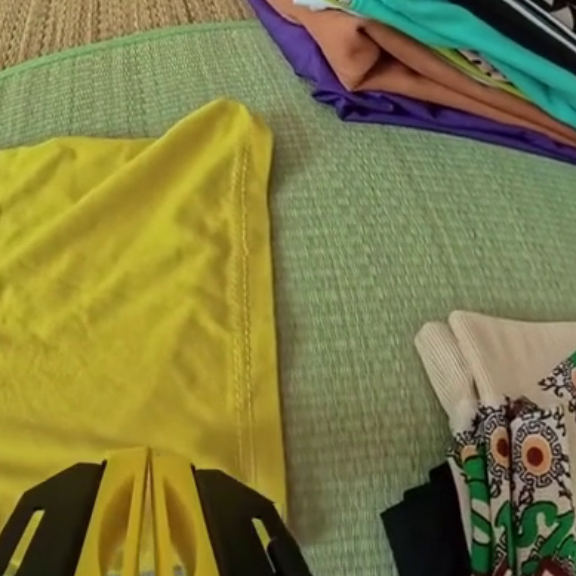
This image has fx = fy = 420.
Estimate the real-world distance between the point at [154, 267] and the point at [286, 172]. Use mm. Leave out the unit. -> 104
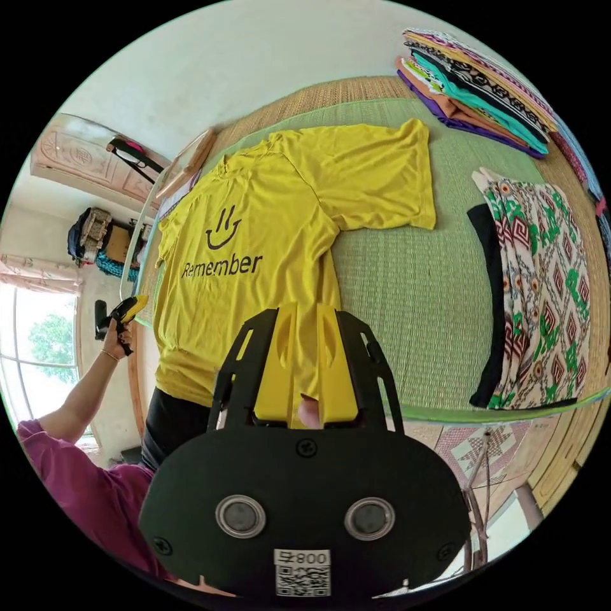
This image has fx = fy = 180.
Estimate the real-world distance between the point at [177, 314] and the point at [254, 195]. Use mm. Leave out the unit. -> 351
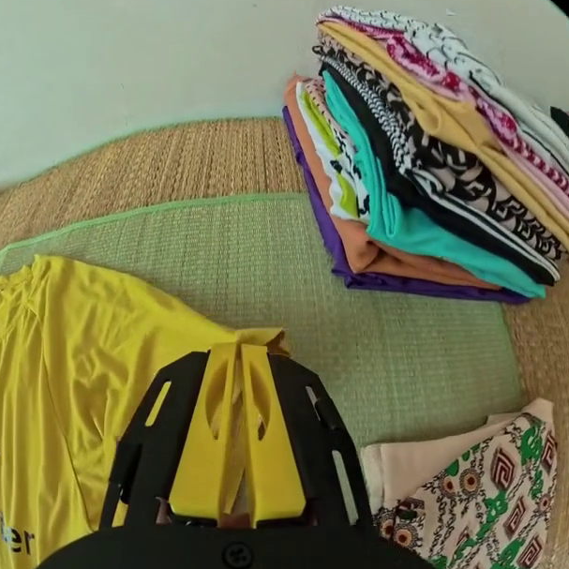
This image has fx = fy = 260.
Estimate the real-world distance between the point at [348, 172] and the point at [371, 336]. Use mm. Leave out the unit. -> 165
